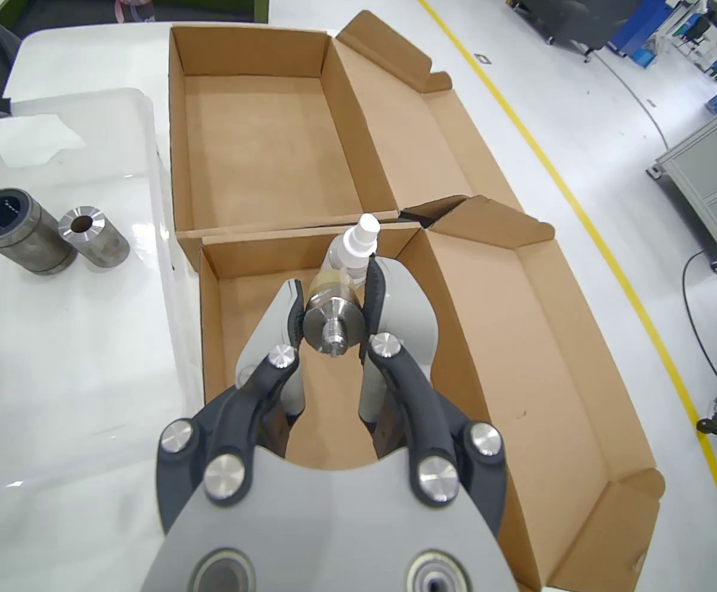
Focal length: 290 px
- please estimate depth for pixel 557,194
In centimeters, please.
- Roughly 154.9 cm.
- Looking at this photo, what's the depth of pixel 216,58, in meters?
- 0.366 m, roughly.
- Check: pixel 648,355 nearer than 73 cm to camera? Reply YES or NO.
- NO
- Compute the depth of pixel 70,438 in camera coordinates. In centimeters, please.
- Roughly 22.0 cm.
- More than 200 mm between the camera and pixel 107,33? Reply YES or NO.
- YES
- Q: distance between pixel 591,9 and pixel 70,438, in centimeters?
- About 412.2 cm.
